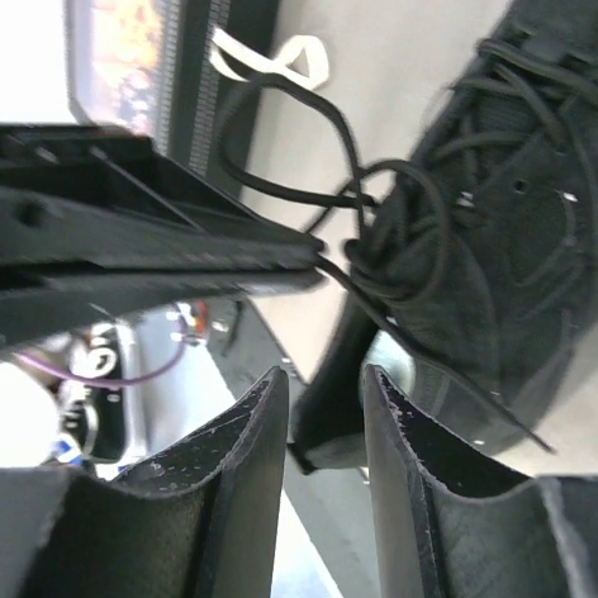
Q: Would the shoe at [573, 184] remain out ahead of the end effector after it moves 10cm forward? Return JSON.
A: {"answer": false}
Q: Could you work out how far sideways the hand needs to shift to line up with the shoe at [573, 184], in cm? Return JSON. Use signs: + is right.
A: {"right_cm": 7.5}
